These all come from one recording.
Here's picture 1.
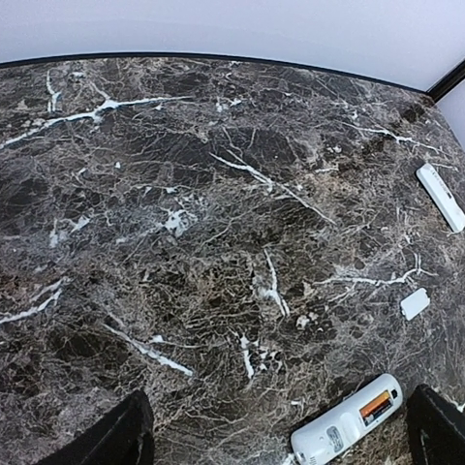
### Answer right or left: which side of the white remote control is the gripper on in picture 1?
Left.

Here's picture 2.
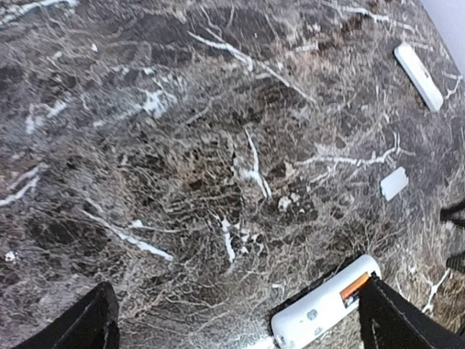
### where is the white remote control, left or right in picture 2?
Right.

